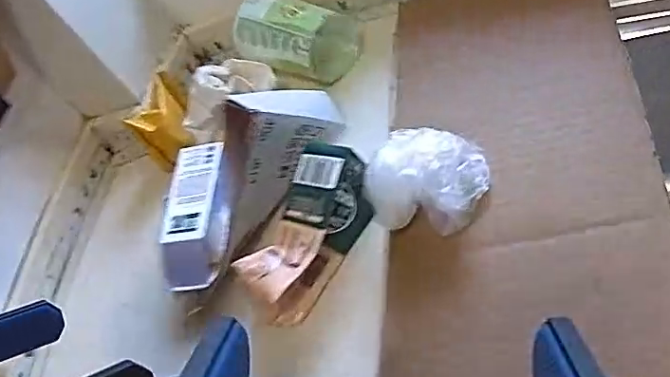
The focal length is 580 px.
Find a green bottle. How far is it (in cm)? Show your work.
Pixel: (301, 38)
Edge pixels: (286, 73), (307, 3)
Span in the image = sqrt((307 - 286)**2 + (73 - 3)**2) = 73 px
Actual span ~ 5.9 cm
Depth = focal length * actual span / span in the image = 580 * 5.9 / 73 = 46.9 cm
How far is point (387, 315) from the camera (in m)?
0.319
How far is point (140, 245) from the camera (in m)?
0.460
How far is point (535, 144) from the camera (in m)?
0.347
